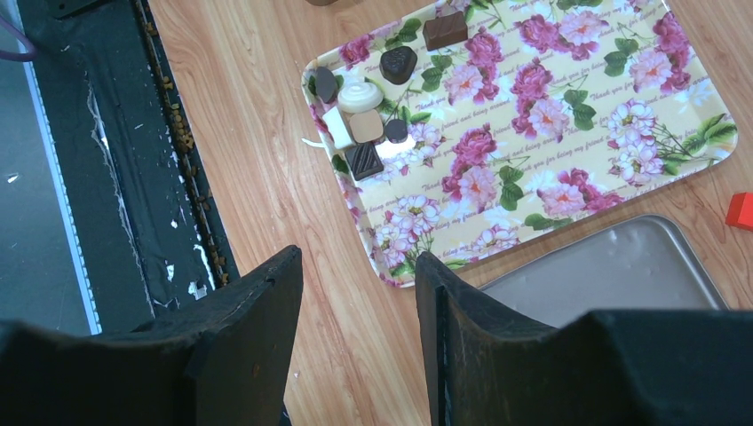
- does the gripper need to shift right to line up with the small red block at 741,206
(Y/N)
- Y
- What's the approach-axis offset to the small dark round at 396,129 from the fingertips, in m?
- It's 0.178 m.
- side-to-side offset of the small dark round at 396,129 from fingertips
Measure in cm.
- Just about 2.5 cm right.
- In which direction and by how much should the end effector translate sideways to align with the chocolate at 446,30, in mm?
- Something like 67 mm right.
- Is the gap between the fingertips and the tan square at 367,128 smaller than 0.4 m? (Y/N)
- Y
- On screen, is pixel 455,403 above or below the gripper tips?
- In the frame, pixel 455,403 is below the gripper tips.
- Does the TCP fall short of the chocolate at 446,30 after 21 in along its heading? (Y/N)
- N
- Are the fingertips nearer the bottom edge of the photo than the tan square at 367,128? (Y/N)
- Y.
